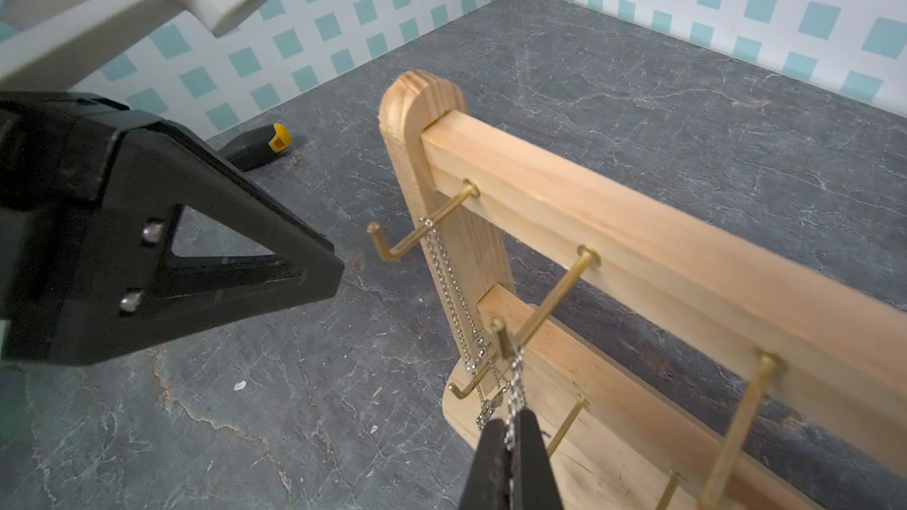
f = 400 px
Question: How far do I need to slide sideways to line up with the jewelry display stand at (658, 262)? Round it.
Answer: right by 3 cm

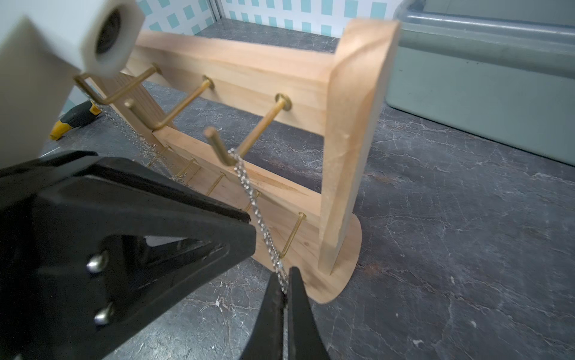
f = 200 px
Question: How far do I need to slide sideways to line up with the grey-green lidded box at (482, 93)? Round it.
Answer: right by 21 cm

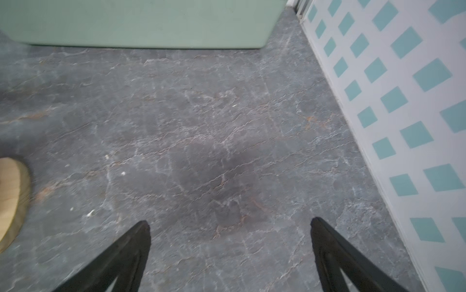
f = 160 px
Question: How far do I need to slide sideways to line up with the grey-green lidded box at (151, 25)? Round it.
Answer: left by 12 cm

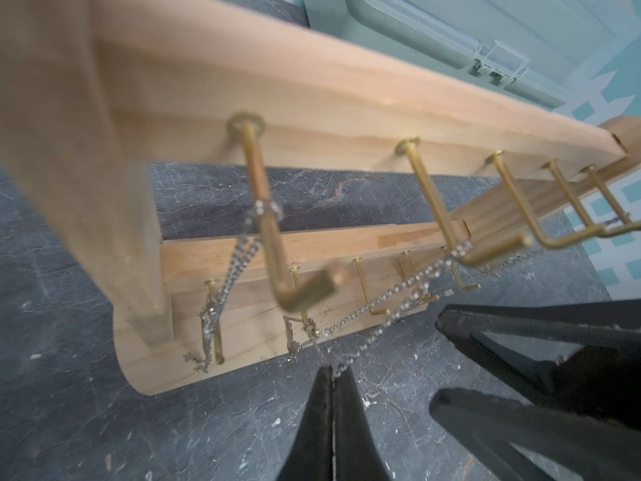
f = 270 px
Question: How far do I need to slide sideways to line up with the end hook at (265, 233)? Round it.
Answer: left by 1 cm

